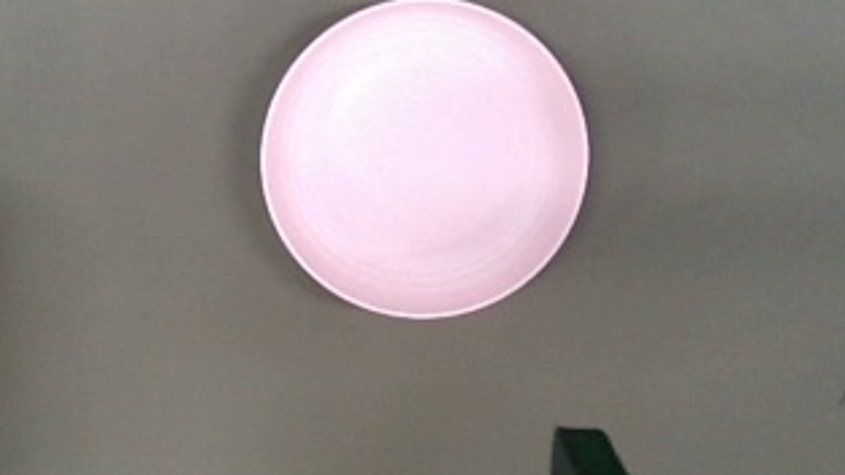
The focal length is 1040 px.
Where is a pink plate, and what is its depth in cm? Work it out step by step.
Location: (422, 159)
Edge pixels: (310, 273), (540, 43)
Size in the image = √((540 - 310)² + (273 - 43)²) = 325 px
Physical size ≈ 19.8 cm
Depth = focal length × physical size / size in the image = 1040 × 19.8 / 325 = 63.4 cm
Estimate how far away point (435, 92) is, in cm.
64.4
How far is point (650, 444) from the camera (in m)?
0.682
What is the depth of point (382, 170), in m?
0.650
